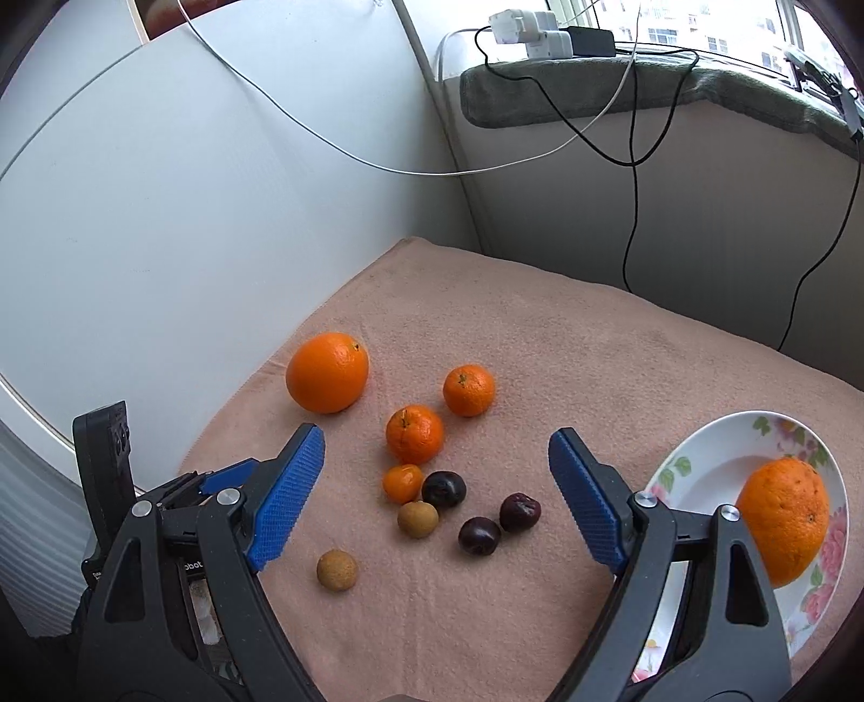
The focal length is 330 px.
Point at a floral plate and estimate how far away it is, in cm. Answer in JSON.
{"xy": [701, 465], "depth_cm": 13.5}
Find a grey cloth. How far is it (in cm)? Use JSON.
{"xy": [594, 91], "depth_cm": 24.1}
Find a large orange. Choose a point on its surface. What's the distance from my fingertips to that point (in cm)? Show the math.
Where the fingertips would meet: at (436, 432), depth ~ 12.9 cm
Large orange: at (327, 373), depth ~ 25.1 cm
Forward = object depth - fingertip depth = 25.1 - 12.9 = 12.2 cm
Right of the fingertips ~ -8.5 cm
Down from the fingertips ~ -1.1 cm
Straight-line distance = sqrt(forward**2 + right**2 + down**2) = sqrt(12.2**2 + (-8.5)**2 + (-1.1)**2) = 14.9 cm
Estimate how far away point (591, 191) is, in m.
0.34
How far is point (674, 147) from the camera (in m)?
0.22
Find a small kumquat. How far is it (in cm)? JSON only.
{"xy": [402, 483], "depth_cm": 20.2}
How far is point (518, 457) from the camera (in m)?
0.20
